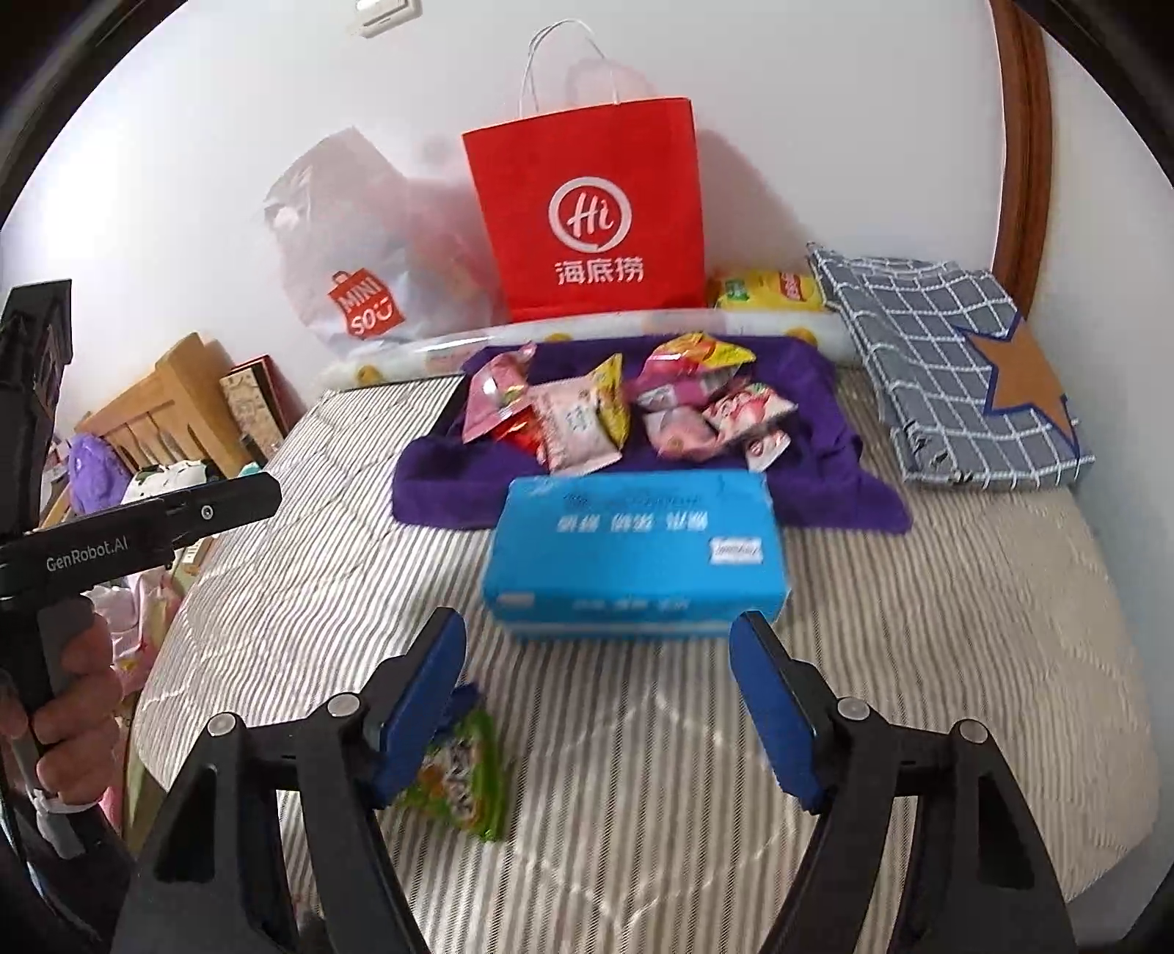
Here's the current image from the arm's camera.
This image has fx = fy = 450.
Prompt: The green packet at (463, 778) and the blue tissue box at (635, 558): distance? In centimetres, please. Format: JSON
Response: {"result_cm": 14.1}

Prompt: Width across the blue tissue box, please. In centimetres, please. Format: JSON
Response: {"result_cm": 9.4}

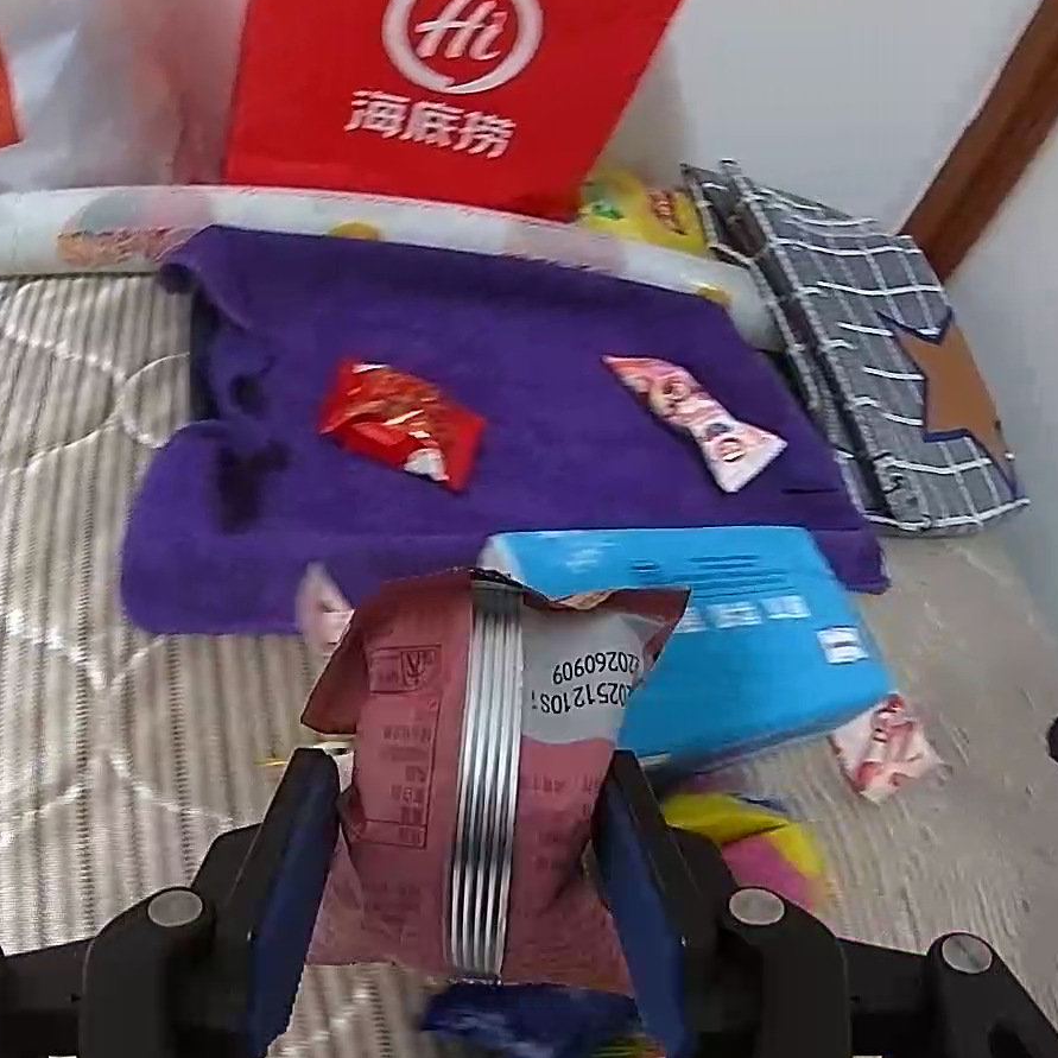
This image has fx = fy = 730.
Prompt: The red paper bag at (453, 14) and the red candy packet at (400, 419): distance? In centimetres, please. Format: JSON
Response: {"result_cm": 23.8}

